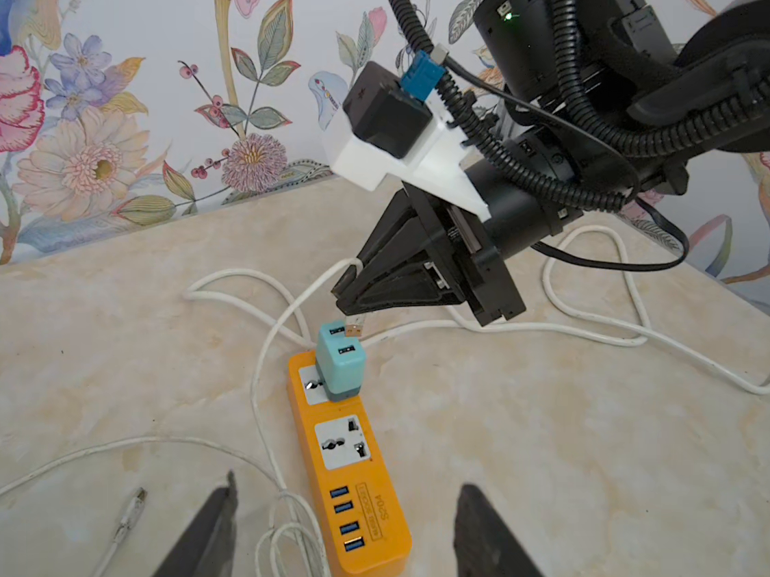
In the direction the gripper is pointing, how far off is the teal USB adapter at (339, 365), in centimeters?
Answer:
20.1
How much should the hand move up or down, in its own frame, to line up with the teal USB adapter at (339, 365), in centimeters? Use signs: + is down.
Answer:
13.2
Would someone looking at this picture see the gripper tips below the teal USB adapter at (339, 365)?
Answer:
yes
